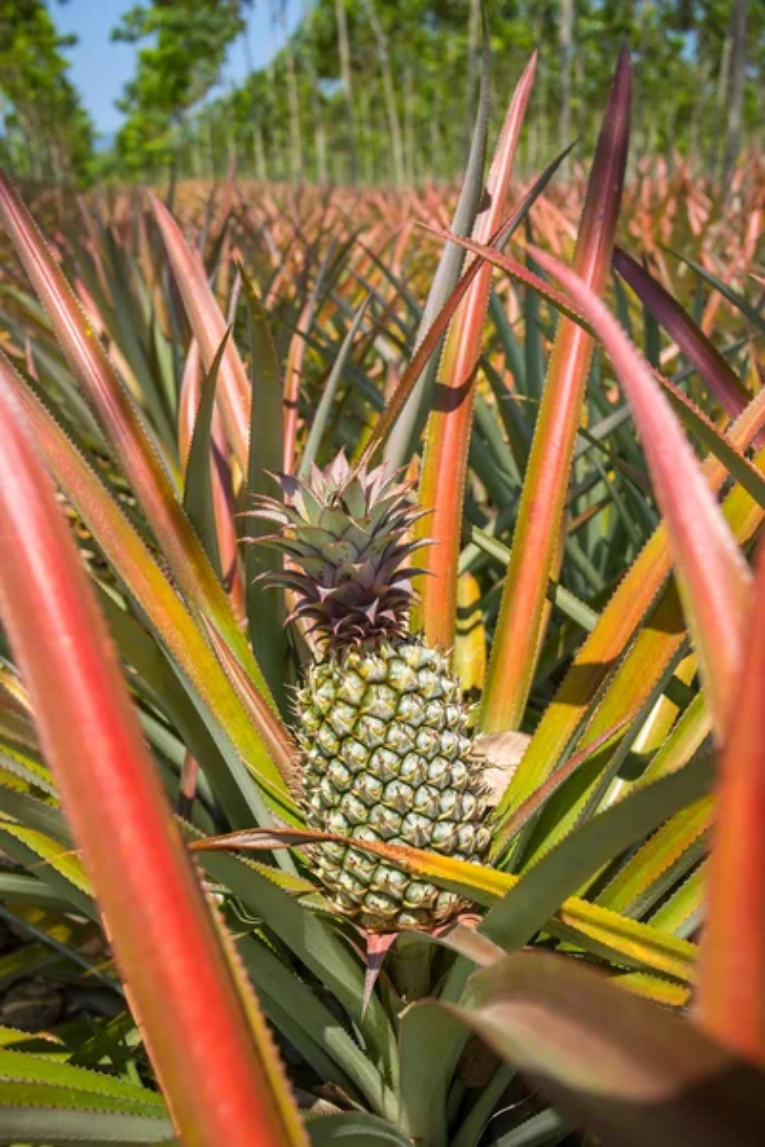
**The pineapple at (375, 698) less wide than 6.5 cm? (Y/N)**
N

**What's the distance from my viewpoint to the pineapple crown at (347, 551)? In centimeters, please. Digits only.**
73.9

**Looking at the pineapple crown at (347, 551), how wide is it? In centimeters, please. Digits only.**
10.1

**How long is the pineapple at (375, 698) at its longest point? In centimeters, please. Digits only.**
26.4

